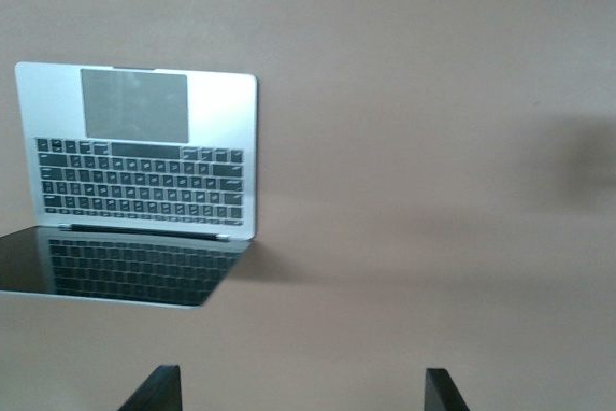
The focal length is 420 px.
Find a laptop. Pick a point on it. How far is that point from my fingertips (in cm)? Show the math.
Where the fingertips would meet: at (306, 377), depth: about 16.4 cm
Laptop: at (141, 156), depth: about 53.8 cm
Ahead = object depth - fingertip depth = 53.8 - 16.4 = 37.4 cm
Right of the fingertips: about -23.9 cm
Down from the fingertips: about -14.9 cm
Total distance = sqrt(ahead^2 + right^2 + down^2) = sqrt(37.4^2 + (-23.9)^2 + (-14.9)^2) = 46.8 cm
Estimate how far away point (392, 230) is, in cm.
56.0
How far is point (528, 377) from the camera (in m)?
0.61
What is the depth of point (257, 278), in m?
0.58
